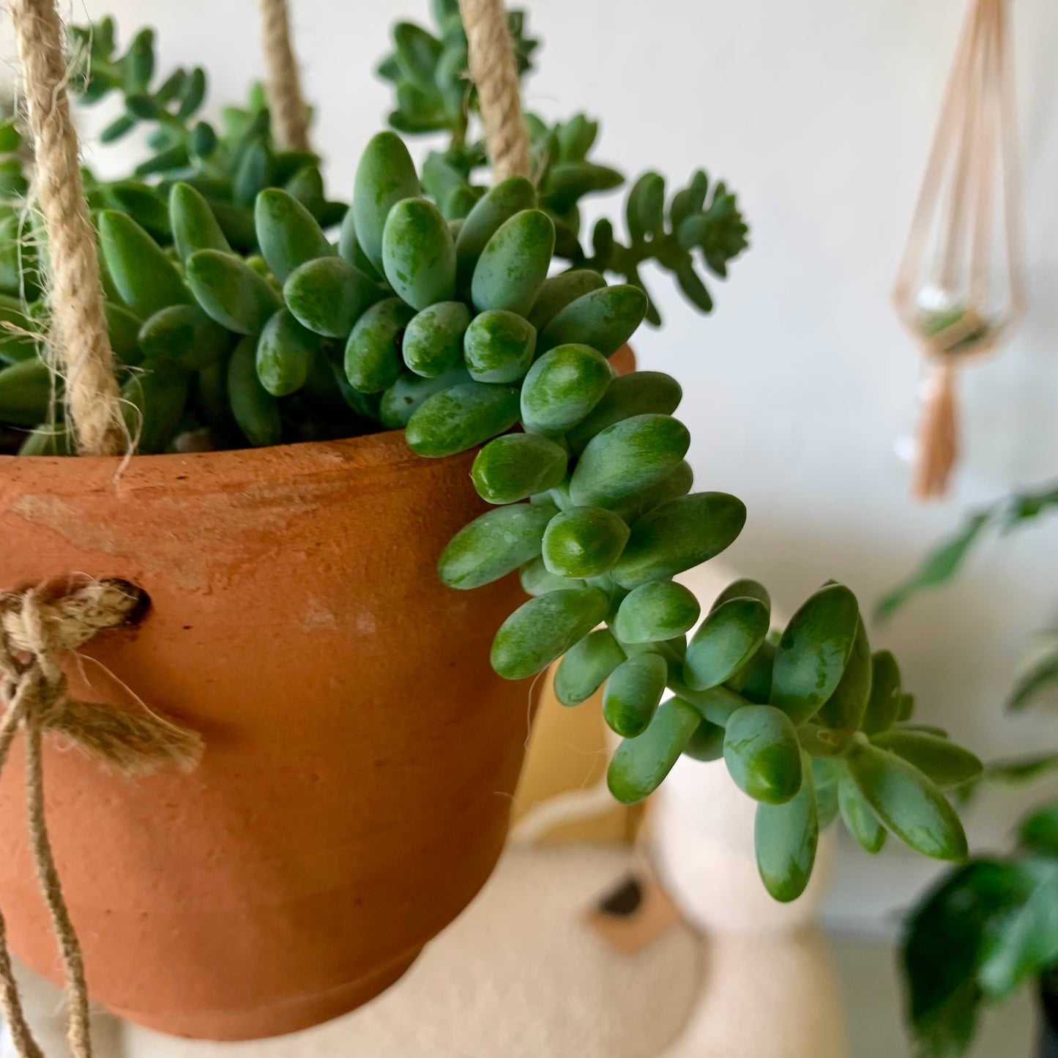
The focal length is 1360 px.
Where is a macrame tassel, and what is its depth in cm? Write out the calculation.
Position in the image: (936, 436)
Edge pixels: (928, 498), (947, 363)
Size in the image = sqrt((947 - 928)^2 + (498 - 363)^2) = 136 px
True size: about 12.5 cm
Distance from the camera = focal length * true size / size in the image = 1360 * 12.5 / 136 = 125.0 cm
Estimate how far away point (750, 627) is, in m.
0.630
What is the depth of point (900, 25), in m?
1.162
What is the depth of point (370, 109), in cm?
120.9
